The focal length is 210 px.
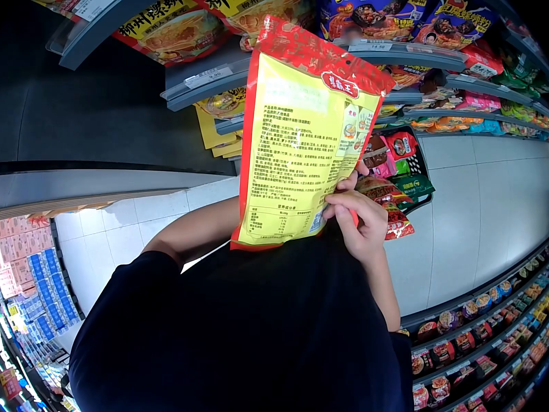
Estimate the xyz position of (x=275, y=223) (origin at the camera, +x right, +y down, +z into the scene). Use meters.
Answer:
(0.001, 0.021, 0.245)

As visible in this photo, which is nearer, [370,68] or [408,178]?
[370,68]

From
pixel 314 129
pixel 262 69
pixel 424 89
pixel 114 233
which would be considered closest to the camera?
pixel 262 69

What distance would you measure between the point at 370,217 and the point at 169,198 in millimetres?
1632

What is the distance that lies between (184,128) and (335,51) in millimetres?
803

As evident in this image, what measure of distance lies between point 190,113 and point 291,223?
782mm

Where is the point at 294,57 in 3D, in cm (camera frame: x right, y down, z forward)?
(2.0, -13.6, 15.7)

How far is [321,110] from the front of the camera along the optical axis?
7.20 inches

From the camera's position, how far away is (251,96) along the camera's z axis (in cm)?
16.7

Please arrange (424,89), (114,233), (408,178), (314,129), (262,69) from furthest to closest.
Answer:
(114,233) → (408,178) → (424,89) → (314,129) → (262,69)

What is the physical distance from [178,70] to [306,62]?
417mm

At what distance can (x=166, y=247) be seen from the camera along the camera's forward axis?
283mm

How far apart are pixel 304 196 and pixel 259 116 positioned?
0.100 meters

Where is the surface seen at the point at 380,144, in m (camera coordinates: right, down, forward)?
(0.392, -0.229, 0.681)

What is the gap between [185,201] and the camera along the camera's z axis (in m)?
1.500

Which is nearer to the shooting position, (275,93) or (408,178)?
(275,93)

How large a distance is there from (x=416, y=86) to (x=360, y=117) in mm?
666

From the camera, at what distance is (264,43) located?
135 mm

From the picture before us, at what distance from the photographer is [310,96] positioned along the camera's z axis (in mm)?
173

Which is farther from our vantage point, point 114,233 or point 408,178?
point 114,233

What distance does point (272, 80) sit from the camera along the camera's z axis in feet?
0.517

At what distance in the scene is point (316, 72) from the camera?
0.575 feet

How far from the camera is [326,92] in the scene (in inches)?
7.05
